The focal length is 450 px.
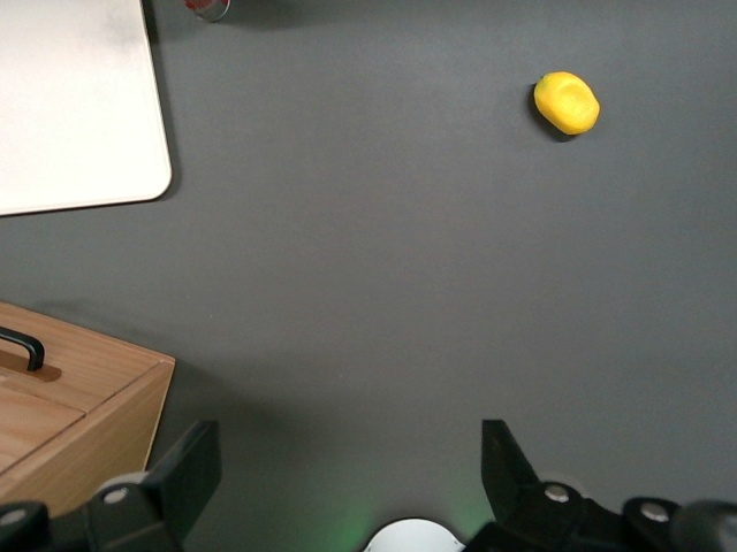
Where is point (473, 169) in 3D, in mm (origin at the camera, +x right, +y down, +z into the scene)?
(125, -133, 551)

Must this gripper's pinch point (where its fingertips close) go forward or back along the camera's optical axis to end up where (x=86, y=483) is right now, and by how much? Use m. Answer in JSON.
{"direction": "forward", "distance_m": 0.271}

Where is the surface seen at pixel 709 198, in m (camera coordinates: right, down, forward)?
(0.431, -0.101, 0.562)

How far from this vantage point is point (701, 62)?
1.749ft

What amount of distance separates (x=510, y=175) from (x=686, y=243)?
0.825 ft

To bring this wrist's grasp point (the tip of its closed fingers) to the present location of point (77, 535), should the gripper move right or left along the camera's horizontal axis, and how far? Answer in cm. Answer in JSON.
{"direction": "left", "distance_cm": 5.1}

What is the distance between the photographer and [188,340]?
0.584m

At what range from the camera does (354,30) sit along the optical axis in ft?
1.710

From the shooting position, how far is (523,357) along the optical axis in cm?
59.6

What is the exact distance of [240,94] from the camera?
1.745 feet

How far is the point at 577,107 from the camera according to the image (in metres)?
0.502

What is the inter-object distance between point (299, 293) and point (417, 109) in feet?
0.894

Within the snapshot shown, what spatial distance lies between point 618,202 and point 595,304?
0.134 meters

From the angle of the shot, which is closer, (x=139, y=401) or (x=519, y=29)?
(x=139, y=401)

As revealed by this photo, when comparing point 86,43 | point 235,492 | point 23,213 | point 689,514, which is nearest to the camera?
point 689,514

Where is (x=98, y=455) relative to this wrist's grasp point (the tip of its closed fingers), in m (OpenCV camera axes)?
(-0.262, 0.124, 0.279)

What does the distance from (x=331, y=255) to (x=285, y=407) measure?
218 mm

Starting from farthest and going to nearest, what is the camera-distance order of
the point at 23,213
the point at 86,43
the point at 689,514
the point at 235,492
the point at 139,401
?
the point at 235,492, the point at 23,213, the point at 86,43, the point at 139,401, the point at 689,514

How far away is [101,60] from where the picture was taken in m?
0.523

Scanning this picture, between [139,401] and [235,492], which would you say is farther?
[235,492]

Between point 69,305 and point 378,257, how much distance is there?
40.7cm

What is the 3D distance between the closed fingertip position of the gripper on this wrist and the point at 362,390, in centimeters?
45.7

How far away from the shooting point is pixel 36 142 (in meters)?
0.538

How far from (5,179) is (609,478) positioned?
900 millimetres

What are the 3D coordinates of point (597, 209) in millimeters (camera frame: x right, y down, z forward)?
(285, -85, 562)

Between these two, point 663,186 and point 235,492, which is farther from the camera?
point 235,492

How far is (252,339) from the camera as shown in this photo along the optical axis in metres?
0.585
